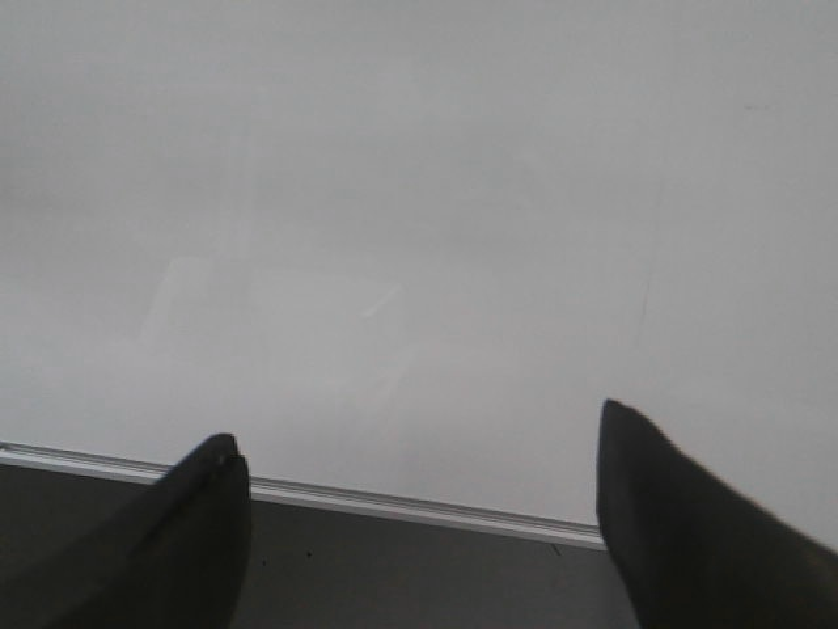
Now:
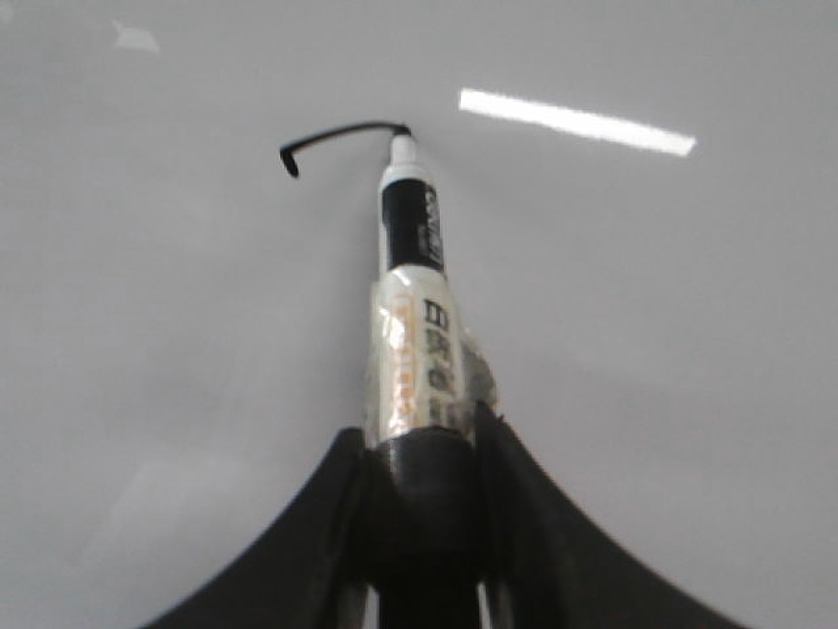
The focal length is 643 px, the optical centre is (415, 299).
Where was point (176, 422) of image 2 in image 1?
[143, 85]
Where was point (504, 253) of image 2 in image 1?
out of view
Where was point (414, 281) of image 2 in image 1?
out of view
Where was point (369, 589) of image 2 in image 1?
on the gripper
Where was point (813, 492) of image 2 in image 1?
[604, 60]
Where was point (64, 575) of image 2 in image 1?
[96, 225]
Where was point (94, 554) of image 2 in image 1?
[113, 204]
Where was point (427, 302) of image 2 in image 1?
out of view
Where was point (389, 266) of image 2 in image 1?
out of view
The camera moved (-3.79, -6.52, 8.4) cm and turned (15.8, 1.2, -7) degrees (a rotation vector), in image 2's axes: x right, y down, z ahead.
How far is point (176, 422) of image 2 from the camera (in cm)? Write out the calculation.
Match in image 1: (143, 85)
Lens distortion: small
Without the rotation = (143, 85) rotated by (-15.8, -1.2, 7) degrees = (159, 238)
Shift in y = 238 − 422 = -184 px
Pixels from centre = 238 − 299 = -61 px
Depth = (focal length × move down − pixels from centre × move ahead) ÷ shift = (643 × (-6.52) − (-61) × 8.4) ÷ (-184) = (-4192.36 − (-512.4)) ÷ (-184) = -3679.96 ÷ (-184) = 20.0 cm
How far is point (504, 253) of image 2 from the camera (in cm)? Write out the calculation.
Match in image 1: out of view, so can't triangulate
Depth by eye ≈ 18.6 cm
